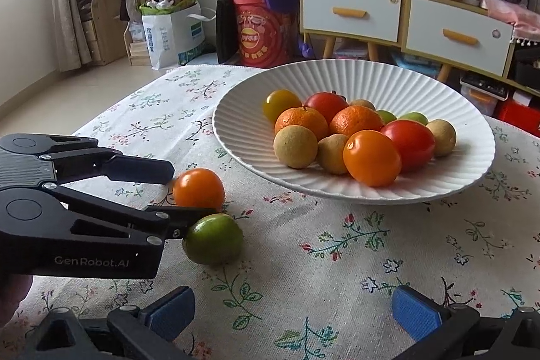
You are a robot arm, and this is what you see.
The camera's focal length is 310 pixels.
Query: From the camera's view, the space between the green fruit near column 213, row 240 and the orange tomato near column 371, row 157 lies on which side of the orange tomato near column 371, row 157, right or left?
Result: left
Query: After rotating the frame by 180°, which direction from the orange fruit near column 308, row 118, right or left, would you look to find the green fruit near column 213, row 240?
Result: right
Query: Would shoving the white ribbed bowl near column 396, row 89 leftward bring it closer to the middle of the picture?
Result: yes
